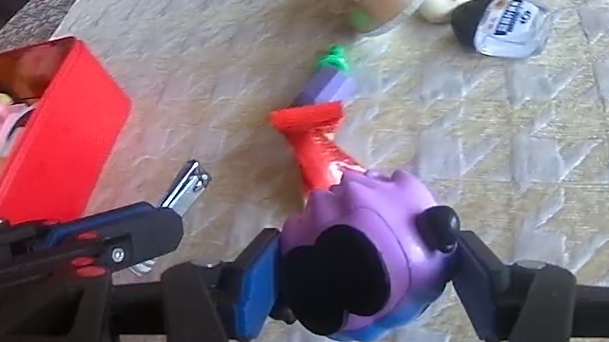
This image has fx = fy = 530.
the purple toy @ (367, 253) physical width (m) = 0.046
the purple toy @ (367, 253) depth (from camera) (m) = 0.118
